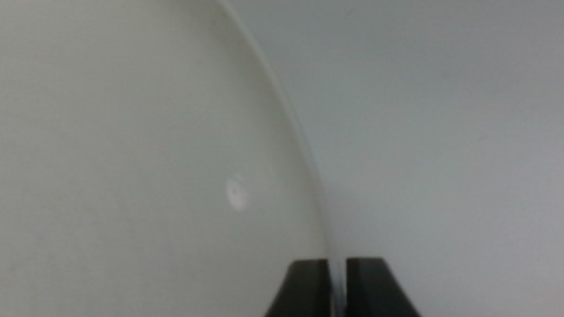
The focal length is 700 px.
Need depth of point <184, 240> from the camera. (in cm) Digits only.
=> 14.4
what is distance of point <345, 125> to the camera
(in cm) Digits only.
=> 29.3
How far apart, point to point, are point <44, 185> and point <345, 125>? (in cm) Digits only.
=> 16.4
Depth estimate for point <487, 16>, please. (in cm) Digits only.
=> 28.3
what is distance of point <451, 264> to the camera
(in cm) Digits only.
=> 27.5
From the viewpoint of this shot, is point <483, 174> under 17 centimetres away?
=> No
